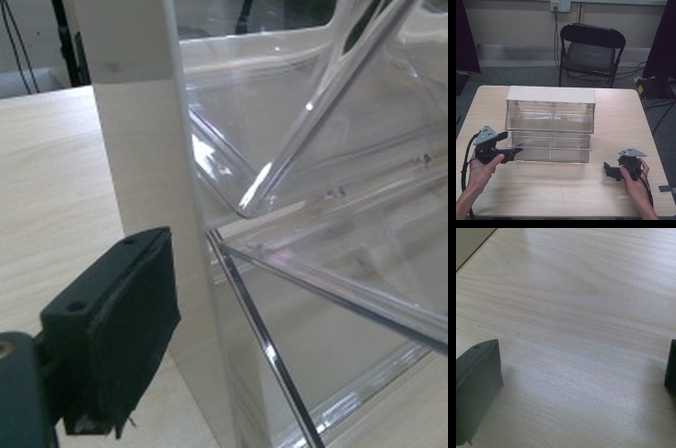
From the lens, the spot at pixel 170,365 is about 21.7 cm away.
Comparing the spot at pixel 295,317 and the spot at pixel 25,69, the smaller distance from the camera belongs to the spot at pixel 295,317.
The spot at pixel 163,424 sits 19.5 cm from the camera.
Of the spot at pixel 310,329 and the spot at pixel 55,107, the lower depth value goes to the spot at pixel 310,329.
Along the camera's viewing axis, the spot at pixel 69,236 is 28.8 cm out.
